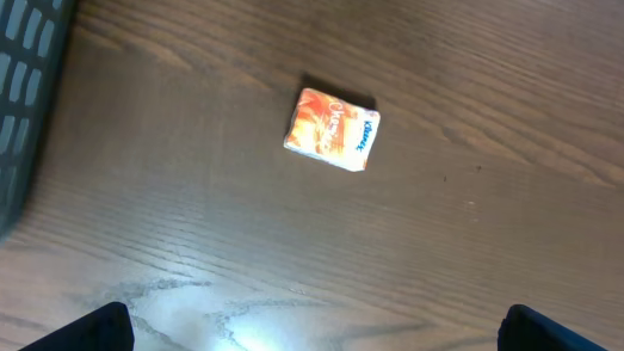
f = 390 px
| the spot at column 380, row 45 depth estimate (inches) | 14.7 |
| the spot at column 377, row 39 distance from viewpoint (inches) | 14.7 |
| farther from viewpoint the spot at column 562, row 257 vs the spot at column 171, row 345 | spot at column 562, row 257 |
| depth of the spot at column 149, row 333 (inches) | 13.7 |
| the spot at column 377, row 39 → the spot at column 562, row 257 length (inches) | 11.8 |
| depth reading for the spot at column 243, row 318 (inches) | 14.2 |
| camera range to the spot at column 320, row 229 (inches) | 14.5 |
